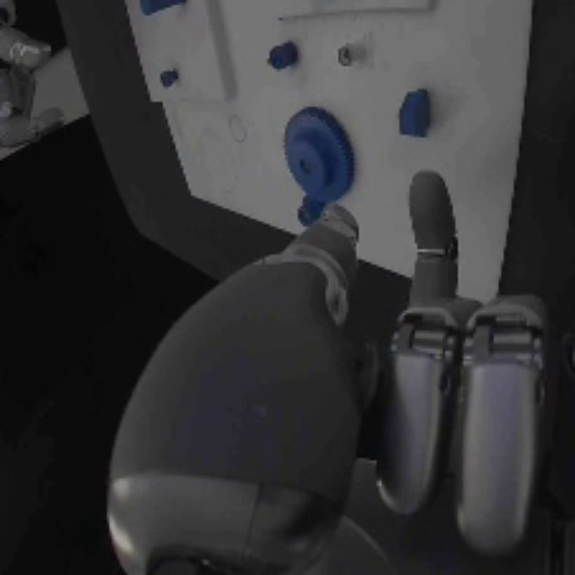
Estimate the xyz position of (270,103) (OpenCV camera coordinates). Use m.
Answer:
(-0.017, -0.119, 0.272)

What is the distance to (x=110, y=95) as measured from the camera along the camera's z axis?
0.514 m

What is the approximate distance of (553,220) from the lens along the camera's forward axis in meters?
0.161

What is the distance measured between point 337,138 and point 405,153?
1.93 inches

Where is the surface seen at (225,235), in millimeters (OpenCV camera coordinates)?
(-85, -55, 473)

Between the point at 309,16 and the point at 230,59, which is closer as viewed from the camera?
the point at 309,16

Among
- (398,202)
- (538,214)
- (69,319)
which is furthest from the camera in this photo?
(69,319)

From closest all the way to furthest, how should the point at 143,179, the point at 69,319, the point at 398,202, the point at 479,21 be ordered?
the point at 479,21 < the point at 398,202 < the point at 143,179 < the point at 69,319

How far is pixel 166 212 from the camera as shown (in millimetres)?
587

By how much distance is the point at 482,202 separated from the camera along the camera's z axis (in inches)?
7.28

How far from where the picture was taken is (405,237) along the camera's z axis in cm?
24.7

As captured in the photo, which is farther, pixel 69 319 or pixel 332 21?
pixel 69 319

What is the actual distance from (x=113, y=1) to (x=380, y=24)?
0.389m

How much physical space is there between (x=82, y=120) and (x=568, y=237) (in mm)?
1712

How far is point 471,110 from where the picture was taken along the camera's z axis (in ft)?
0.528

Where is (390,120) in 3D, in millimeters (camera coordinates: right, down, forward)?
(63, -85, 203)

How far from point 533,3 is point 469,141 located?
0.072 m

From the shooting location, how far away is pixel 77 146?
1368 millimetres

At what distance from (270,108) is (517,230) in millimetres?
204

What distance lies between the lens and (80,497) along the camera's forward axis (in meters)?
1.342

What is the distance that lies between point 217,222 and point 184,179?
2.74 inches

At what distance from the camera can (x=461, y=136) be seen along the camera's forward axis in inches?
6.82

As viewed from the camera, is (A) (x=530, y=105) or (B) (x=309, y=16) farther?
(B) (x=309, y=16)
